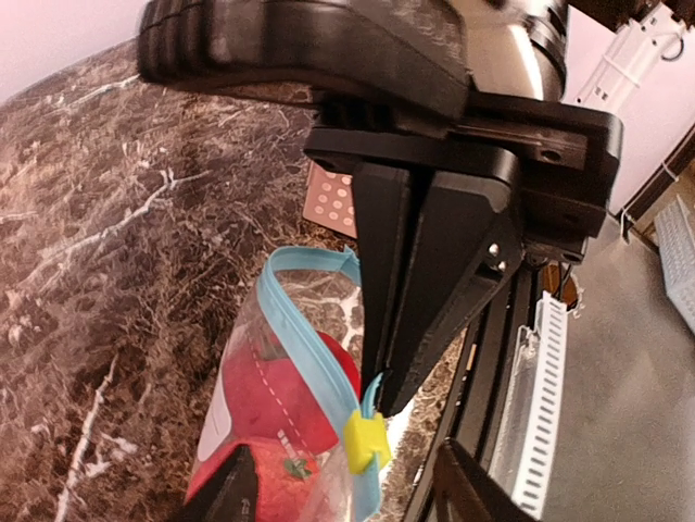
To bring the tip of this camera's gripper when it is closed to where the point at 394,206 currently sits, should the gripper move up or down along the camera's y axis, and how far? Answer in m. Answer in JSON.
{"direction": "up", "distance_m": 0.070}

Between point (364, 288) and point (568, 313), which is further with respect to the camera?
point (568, 313)

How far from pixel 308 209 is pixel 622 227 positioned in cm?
61.6

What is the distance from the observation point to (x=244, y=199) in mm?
366

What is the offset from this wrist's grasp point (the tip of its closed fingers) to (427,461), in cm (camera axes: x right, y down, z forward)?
(6.6, 9.9, 16.2)

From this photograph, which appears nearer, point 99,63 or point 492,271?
point 492,271

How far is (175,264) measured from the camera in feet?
0.986

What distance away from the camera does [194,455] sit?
0.708 feet

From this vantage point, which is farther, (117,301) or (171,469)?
(117,301)

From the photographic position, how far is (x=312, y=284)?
0.327m

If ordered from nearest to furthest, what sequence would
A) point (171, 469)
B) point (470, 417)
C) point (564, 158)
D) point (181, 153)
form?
point (564, 158) → point (171, 469) → point (470, 417) → point (181, 153)

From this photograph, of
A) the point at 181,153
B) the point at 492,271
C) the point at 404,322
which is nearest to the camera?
the point at 404,322

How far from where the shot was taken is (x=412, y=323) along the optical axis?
10.4 centimetres

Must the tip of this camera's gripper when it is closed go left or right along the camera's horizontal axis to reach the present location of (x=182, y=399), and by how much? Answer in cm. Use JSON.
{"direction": "left", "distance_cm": 11.3}

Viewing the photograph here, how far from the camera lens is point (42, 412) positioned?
194 millimetres

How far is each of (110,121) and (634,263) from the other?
847 millimetres

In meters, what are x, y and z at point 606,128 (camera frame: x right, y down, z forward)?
(0.068, -0.034, 0.073)

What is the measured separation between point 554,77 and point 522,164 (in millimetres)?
38

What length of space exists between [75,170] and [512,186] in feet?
1.374

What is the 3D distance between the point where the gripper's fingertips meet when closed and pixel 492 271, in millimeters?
81

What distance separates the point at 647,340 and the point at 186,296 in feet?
1.963

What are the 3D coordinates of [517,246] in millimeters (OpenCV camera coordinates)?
(61, -5, 116)

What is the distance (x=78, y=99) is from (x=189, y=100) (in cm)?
17.0

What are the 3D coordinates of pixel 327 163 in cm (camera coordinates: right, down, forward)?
(-0.4, -3.5, 12.8)

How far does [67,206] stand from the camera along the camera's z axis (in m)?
0.301

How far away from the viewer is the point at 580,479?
0.263m

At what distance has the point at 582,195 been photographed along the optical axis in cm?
9.5
